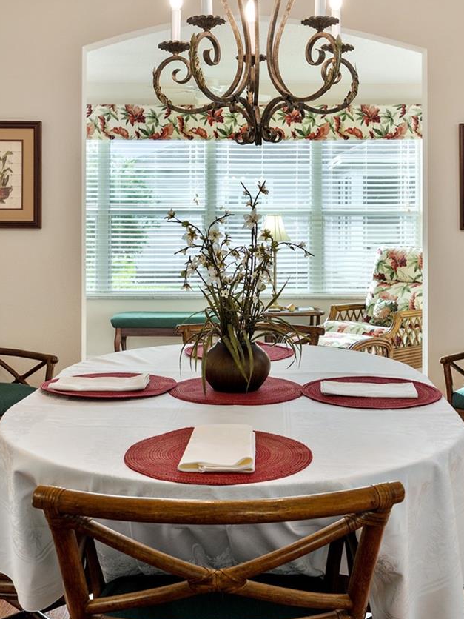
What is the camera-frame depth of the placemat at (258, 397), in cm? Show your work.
Opposite edges: (169, 392), (302, 390)
Actual size parallel to the image plane: about 39.8 cm
Size in the image = sqrt((302 - 169)^2 + (392 - 390)^2) = 133 px
Focal length: about 790 px
Depth = focal length * actual size / size in the image = 790 * 39.8 / 133 = 236.4 cm
